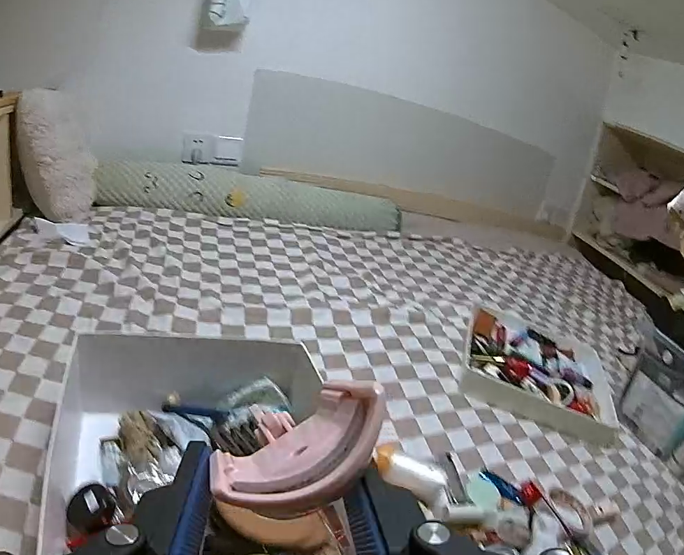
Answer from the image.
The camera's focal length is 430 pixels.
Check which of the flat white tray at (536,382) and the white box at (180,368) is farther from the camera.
the flat white tray
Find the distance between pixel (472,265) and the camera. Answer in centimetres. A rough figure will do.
122cm
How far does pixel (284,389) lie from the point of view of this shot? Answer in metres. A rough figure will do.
0.51m
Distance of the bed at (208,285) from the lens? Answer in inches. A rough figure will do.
31in
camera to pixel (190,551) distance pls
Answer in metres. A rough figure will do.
0.07m
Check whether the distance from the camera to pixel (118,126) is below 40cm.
no
